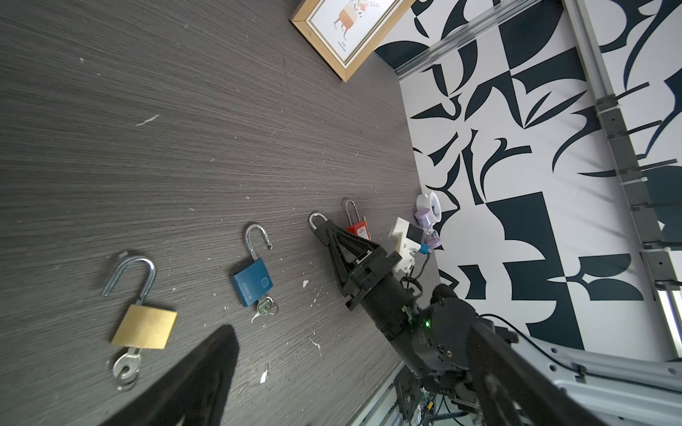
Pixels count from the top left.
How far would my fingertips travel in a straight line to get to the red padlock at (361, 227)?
32.9 centimeters
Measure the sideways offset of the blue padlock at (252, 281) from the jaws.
10.3 centimeters left
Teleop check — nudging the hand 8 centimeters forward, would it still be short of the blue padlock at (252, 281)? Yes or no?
Yes
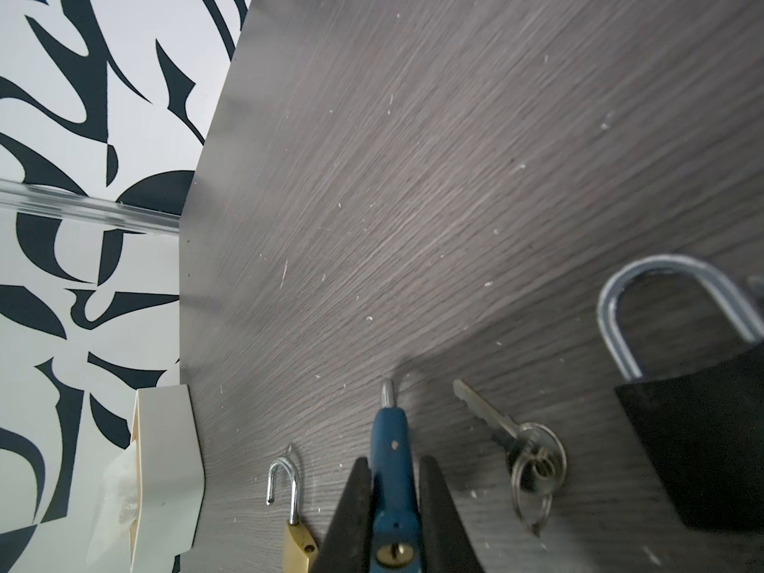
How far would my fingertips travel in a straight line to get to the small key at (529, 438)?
4.3 centimeters
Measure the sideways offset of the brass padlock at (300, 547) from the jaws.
5.2 centimeters left
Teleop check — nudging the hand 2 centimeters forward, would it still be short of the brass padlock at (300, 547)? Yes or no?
Yes
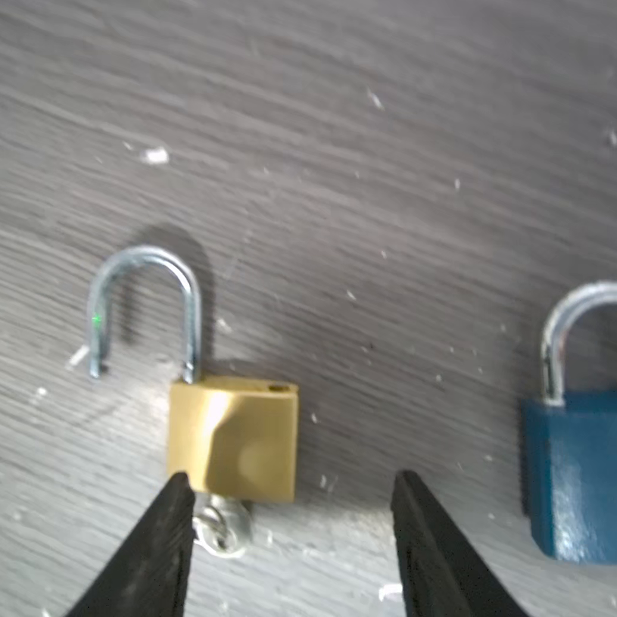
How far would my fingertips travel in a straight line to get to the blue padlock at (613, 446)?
7.6 centimeters
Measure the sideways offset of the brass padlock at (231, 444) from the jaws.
1.5 centimeters left
